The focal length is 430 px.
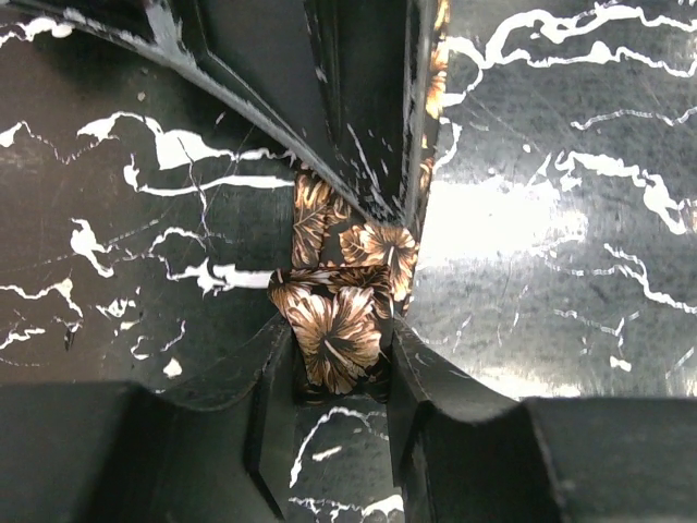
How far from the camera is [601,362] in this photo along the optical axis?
0.516ft

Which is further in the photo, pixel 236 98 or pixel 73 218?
pixel 73 218

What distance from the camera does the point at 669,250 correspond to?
0.511 ft

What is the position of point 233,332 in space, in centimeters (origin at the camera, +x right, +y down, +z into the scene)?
(-4.3, 2.5, 15.5)

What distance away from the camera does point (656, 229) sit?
156 millimetres

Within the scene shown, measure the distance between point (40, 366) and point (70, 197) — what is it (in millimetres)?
63

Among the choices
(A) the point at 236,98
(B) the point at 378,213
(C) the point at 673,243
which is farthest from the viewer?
(C) the point at 673,243

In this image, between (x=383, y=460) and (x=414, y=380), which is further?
(x=383, y=460)

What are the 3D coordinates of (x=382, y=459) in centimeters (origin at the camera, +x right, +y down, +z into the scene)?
(1.2, 7.2, 15.8)

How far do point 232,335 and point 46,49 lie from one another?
4.80 inches

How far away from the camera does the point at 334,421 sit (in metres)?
0.16

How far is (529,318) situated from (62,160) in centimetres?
18.0

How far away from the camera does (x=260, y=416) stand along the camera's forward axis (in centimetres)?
8.1

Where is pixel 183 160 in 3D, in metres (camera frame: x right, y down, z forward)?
(-0.060, -0.038, 0.152)

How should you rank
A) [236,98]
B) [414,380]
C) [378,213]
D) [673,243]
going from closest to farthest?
1. [414,380]
2. [236,98]
3. [378,213]
4. [673,243]

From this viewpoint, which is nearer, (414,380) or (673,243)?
(414,380)

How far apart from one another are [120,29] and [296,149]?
0.05m

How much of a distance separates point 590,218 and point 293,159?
4.37 inches

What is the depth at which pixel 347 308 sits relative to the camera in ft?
0.38

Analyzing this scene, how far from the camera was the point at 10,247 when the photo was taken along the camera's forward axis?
0.503ft

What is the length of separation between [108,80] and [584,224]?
7.11 inches

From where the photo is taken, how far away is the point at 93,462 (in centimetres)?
3.4

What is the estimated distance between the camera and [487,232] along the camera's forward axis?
0.508 ft
